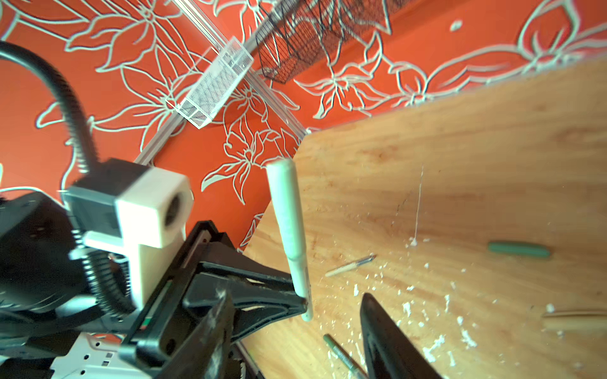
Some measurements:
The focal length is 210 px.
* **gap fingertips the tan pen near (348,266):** 38.9 cm.
